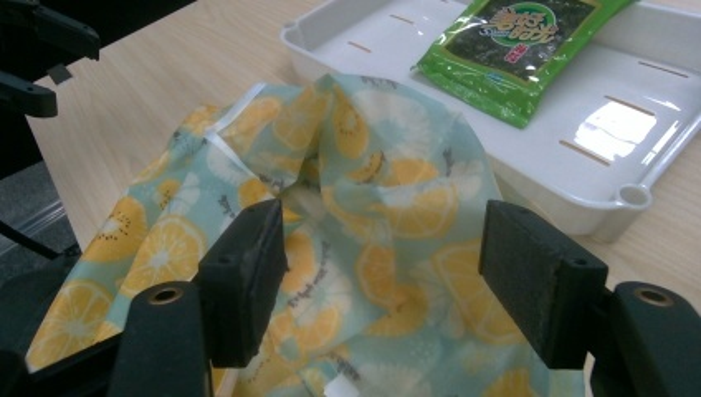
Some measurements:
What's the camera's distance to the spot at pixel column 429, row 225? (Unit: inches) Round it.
5
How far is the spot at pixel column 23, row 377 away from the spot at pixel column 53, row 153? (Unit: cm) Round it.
38
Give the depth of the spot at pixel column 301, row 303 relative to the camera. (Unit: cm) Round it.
22
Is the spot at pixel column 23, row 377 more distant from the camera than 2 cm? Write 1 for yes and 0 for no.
1
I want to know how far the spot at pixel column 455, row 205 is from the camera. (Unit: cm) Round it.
13
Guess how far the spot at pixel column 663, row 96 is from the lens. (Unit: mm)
271
